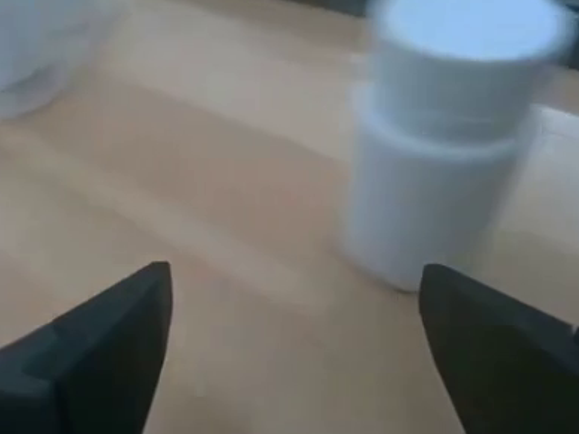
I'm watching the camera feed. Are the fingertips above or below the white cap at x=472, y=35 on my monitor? In the image, the fingertips are below the white cap at x=472, y=35.
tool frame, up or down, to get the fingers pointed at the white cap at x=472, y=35 Shift up.
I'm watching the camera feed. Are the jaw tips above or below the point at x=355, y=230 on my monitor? The jaw tips appear below the point at x=355, y=230 in the image.
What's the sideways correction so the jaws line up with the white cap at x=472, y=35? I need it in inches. Close to 1.3 inches right.
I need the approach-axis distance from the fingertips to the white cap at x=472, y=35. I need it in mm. About 6 millimetres.
